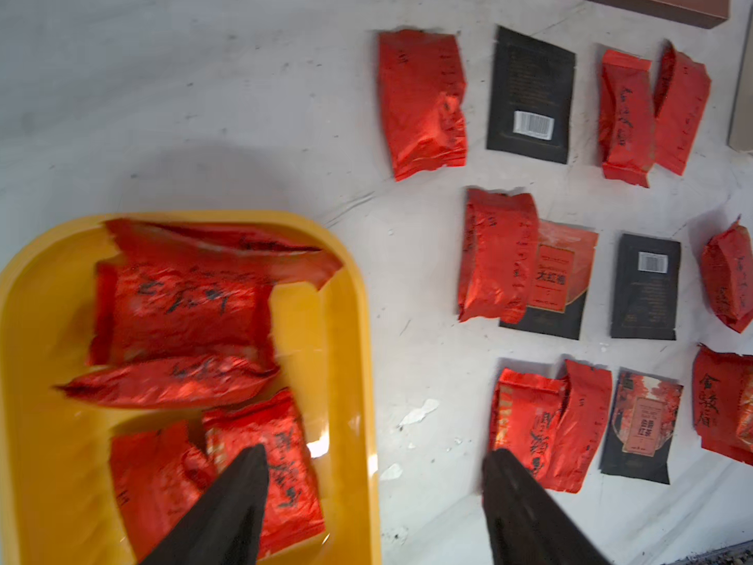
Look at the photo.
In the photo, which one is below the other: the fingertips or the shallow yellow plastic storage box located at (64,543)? The shallow yellow plastic storage box located at (64,543).
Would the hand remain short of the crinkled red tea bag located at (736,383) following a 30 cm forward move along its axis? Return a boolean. False
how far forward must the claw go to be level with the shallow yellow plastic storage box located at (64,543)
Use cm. Around 3.9 cm.
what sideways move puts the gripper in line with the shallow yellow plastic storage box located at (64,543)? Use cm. Left by 16.3 cm.
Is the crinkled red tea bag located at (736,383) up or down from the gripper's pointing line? Down.
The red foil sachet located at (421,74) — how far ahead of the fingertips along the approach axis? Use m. Around 0.196 m.
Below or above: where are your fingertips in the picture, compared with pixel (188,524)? Above.
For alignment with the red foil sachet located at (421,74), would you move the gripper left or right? Right.
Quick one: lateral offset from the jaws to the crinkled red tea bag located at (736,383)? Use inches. Right by 12.7 in.
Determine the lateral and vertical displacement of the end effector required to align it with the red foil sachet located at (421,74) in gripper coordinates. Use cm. Right by 2.7 cm, up by 9.2 cm.
